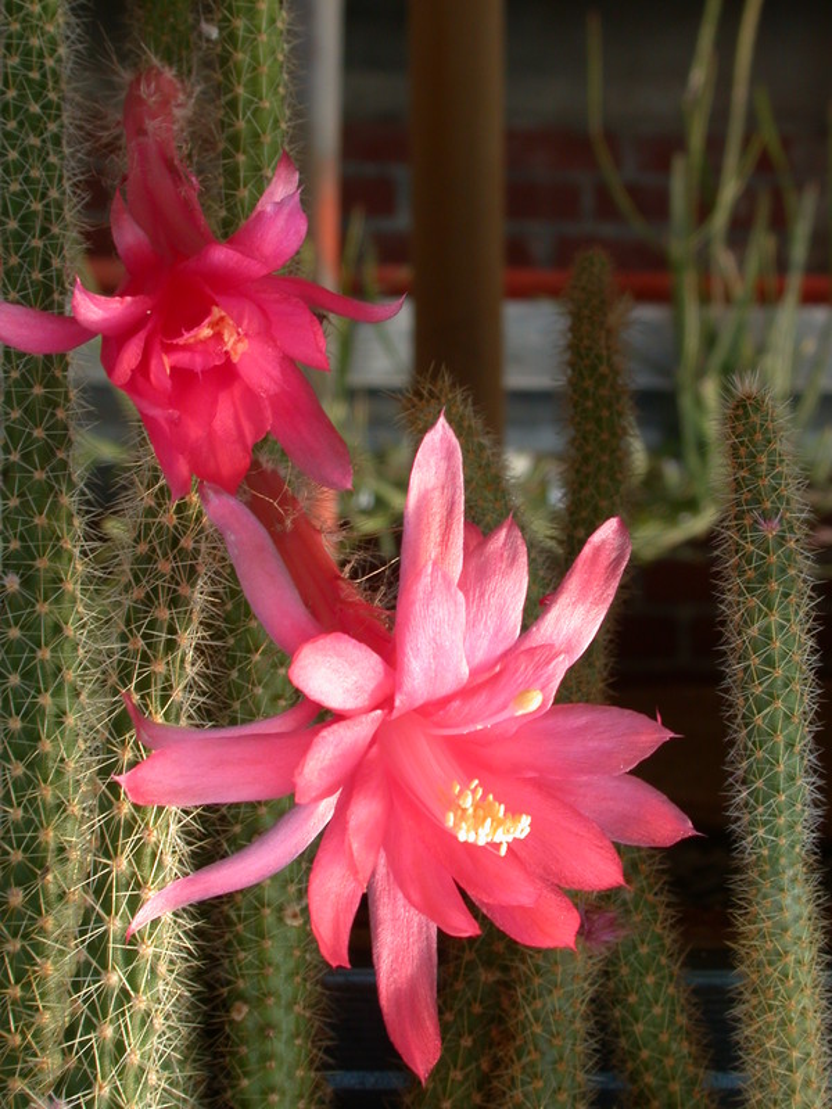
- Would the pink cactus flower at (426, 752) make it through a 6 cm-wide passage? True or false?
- False
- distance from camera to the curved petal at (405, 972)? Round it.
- 27 cm
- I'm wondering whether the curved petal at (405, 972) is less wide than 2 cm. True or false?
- True
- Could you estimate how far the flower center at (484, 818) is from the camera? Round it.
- 26 cm
